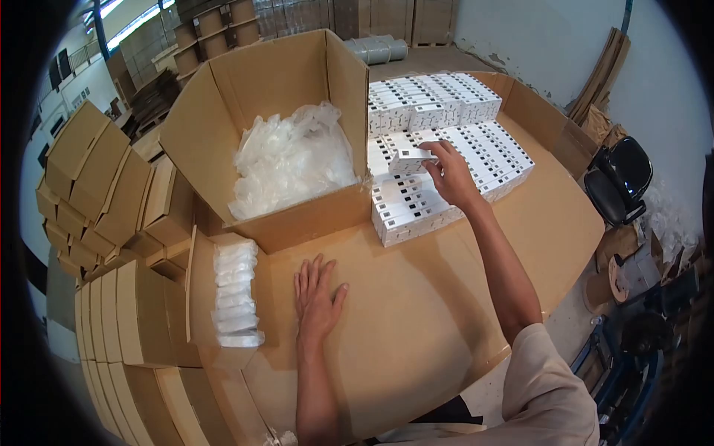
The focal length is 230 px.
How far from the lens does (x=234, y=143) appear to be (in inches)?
18.25

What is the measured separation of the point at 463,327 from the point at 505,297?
139 mm

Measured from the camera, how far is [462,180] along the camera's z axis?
0.36 metres

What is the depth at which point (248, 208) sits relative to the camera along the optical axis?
0.41 metres

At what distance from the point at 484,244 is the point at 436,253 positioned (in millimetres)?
163

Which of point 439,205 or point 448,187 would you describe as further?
point 439,205

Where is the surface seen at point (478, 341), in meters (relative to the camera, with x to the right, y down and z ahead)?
(0.226, 0.283, 0.385)

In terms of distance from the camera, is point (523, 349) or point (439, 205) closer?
point (523, 349)

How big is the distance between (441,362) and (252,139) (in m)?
0.62

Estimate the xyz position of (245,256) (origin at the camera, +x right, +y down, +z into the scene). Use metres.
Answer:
(-0.240, 0.091, 0.378)

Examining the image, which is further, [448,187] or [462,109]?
[462,109]

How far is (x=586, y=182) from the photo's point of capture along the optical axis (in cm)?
111.8

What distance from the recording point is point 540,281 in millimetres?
446

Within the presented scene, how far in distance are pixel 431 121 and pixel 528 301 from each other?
50.6cm

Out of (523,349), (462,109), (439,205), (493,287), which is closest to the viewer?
(523,349)

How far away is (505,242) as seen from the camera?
329mm

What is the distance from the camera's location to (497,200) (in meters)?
0.58

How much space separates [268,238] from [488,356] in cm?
52.7

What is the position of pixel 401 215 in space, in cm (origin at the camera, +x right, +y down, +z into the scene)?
(6.0, 1.5, 46.0)

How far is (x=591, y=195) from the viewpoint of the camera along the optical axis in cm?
104.4

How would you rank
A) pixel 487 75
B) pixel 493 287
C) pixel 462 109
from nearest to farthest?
pixel 493 287 → pixel 462 109 → pixel 487 75

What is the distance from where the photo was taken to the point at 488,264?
346 mm

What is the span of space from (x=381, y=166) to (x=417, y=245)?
0.20 m
